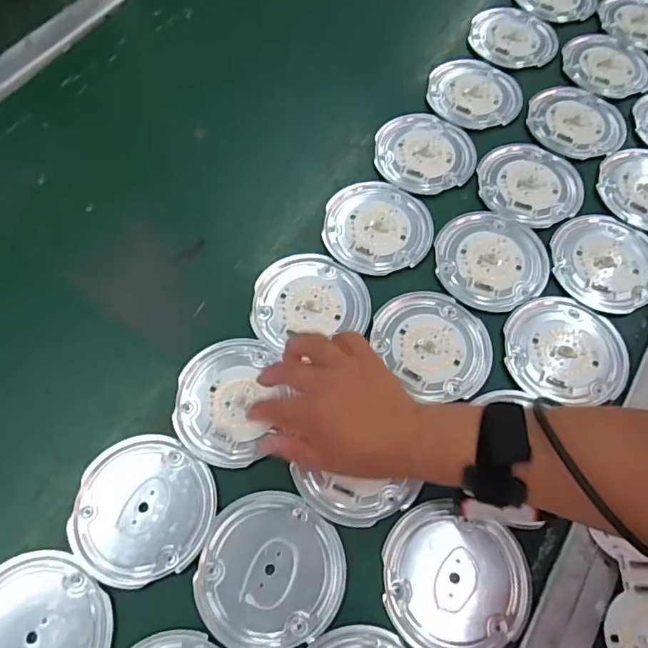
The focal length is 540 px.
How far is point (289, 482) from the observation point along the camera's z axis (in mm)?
419

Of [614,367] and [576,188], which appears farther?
[576,188]

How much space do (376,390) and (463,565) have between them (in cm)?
15.4

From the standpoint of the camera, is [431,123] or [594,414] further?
[431,123]

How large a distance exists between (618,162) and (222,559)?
535 millimetres

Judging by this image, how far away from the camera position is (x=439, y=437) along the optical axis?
33.3 cm

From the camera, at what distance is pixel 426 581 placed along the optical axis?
391mm

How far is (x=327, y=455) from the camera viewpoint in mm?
370

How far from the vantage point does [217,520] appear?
0.404 metres

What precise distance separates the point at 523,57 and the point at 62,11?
0.554 m

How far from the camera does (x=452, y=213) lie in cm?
53.7

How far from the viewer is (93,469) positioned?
1.378ft

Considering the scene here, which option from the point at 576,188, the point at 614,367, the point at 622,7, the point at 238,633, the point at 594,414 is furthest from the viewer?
the point at 622,7

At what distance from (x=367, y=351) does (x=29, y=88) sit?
49.6 cm

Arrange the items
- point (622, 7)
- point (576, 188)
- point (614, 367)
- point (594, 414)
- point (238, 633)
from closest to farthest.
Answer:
point (594, 414) → point (238, 633) → point (614, 367) → point (576, 188) → point (622, 7)

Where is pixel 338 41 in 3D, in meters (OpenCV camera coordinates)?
(0.021, -0.408, 0.777)

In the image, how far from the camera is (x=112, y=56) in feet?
2.002

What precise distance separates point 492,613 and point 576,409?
0.175 meters

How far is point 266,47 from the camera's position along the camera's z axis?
2.468 ft

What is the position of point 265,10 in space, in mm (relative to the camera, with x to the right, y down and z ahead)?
(-79, -425, 728)

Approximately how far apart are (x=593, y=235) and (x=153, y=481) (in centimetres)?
45.2

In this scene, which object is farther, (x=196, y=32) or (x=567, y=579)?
(x=196, y=32)

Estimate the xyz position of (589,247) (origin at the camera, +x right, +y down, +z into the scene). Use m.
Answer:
(0.253, -0.073, 0.513)
